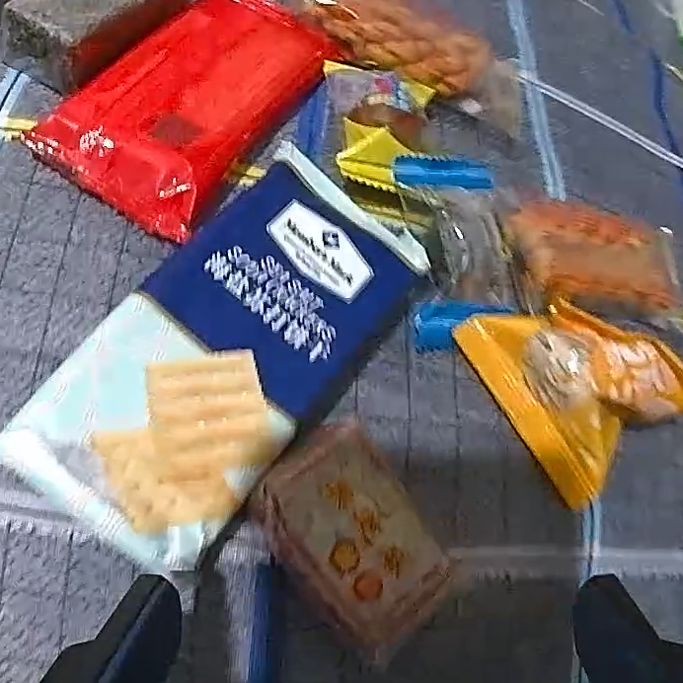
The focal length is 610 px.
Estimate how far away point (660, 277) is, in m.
0.225
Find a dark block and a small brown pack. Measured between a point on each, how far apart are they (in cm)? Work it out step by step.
Dark block: pixel (97, 9), depth ≈ 14.1 cm
Small brown pack: pixel (353, 541), depth ≈ 13.8 cm
Offset across the image ≈ 17.5 cm
Depth offset = 14.1 − 13.8 = 0.3 cm
Total distance = √(offset across the image² + depth offset²) = √(17.5² + 0.3²) = 17.5 cm
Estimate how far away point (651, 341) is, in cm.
18.1
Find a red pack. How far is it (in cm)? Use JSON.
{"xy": [177, 97], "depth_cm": 15.9}
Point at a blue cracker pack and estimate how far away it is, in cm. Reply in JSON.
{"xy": [225, 353], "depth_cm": 14.2}
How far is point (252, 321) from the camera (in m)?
0.147
